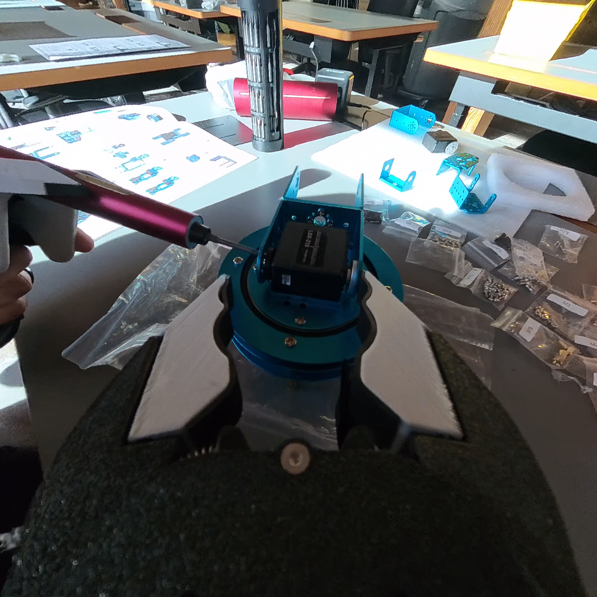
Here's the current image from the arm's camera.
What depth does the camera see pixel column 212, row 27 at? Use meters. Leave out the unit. 2.065
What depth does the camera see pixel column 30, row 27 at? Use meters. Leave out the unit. 1.046
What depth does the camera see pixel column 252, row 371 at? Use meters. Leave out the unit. 0.201
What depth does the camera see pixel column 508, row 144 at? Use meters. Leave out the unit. 2.261
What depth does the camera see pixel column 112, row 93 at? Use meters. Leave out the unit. 0.795
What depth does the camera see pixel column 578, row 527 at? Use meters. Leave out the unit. 0.149
